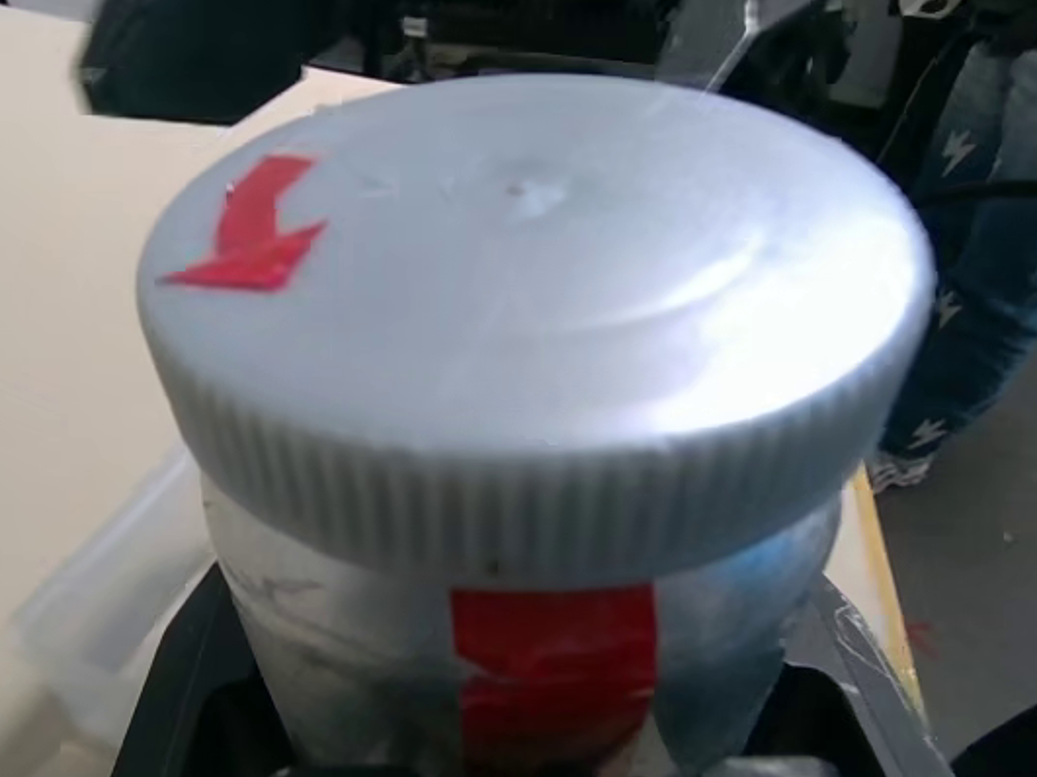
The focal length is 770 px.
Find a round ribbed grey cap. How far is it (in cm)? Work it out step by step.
Pixel: (534, 313)
Endpoints: (145, 330), (920, 330)
Size in pixels = 920 - 145 = 775 px
Physical size ~ 5.7 cm
Depth = focal length * physical size / size in pixels = 770 * 5.7 / 775 = 5.7 cm
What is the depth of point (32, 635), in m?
0.22
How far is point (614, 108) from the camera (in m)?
0.08
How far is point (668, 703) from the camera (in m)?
0.06
